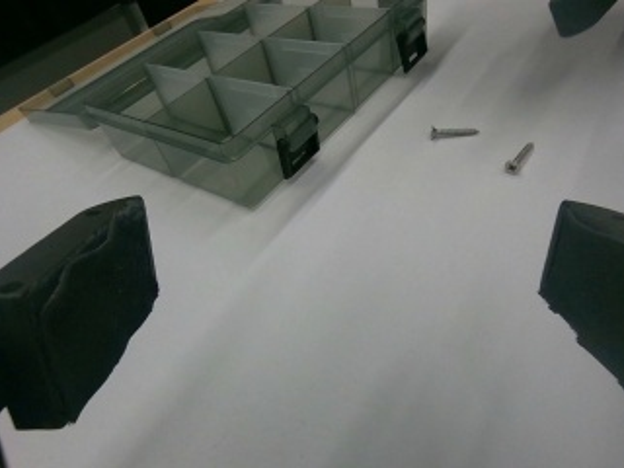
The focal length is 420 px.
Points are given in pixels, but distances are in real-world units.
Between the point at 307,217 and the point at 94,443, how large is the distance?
12.3 cm

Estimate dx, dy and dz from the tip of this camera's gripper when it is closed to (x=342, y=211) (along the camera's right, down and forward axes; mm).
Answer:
(3, -17, 90)

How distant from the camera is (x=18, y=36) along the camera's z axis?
1443 mm

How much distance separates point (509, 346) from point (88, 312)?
0.415 ft

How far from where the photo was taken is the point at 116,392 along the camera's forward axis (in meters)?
0.158

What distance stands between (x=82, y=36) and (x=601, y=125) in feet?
6.008

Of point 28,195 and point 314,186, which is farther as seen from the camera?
point 28,195

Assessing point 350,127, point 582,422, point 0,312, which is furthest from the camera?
point 350,127

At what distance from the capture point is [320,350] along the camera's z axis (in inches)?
6.04

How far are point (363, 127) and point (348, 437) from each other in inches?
6.75

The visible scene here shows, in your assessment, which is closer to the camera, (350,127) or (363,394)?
(363,394)

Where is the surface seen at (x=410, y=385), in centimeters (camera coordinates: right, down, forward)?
(3.2, 5.0, 13.8)

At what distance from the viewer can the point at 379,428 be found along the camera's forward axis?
0.130m

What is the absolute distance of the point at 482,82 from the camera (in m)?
0.256

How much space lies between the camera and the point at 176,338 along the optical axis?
17.0cm

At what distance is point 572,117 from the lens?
21.6 centimetres

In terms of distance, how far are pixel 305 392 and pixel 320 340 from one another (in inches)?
0.81

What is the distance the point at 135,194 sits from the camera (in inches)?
9.77

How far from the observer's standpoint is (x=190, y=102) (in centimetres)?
23.4

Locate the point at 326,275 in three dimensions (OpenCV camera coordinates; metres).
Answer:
(0.006, 0.018, 0.177)

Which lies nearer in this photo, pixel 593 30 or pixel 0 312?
pixel 0 312

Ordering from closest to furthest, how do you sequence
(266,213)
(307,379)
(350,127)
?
1. (307,379)
2. (266,213)
3. (350,127)

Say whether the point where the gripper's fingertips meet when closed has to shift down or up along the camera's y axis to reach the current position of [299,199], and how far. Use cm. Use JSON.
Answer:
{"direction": "up", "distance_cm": 2.4}

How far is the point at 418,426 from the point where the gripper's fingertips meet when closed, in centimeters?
5.9

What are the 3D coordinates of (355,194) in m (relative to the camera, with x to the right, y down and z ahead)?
(0.022, -0.020, 0.209)

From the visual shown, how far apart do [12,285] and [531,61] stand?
29.5 centimetres

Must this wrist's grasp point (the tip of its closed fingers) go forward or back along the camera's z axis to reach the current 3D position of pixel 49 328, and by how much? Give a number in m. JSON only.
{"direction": "back", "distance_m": 0.047}
